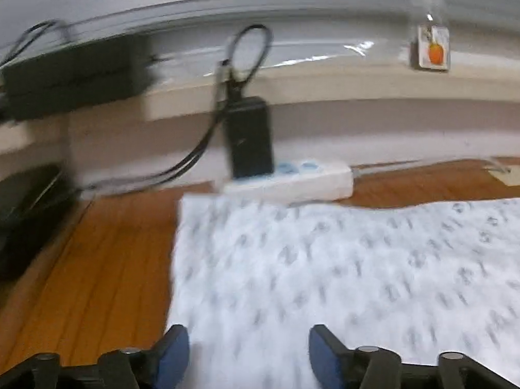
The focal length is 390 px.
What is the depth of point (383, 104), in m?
0.408
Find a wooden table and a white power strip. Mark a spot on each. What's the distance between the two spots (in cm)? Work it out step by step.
Wooden table: at (97, 280), depth ≈ 28.0 cm
White power strip: at (293, 182), depth ≈ 34.5 cm
Offset across the image ≈ 17.6 cm
Depth offset = 34.5 - 28.0 = 6.5 cm
Distance = √(offset across the image² + depth offset²) = √(17.6² + 6.5²) = 18.8 cm
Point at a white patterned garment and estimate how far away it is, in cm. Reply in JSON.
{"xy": [422, 280], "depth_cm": 22.4}
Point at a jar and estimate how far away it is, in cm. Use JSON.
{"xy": [430, 38], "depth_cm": 34.4}
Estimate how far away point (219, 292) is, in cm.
22.0
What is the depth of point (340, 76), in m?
0.347
